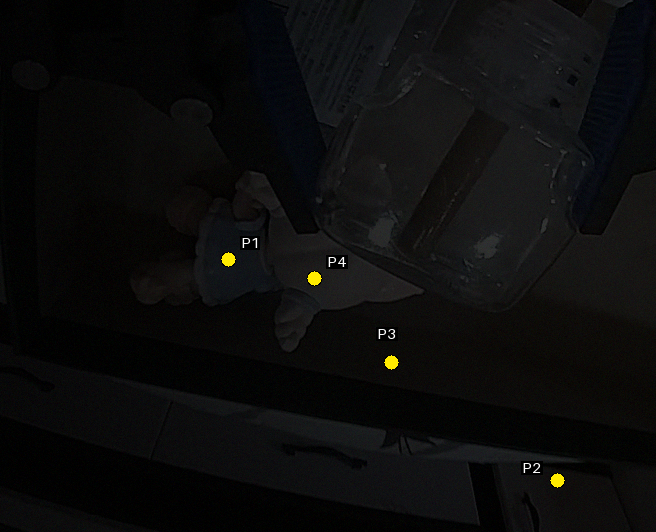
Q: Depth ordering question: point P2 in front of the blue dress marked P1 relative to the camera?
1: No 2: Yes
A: 1
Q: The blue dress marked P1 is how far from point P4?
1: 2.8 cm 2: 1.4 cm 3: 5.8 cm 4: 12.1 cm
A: 1
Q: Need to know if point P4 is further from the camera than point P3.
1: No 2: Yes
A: 1
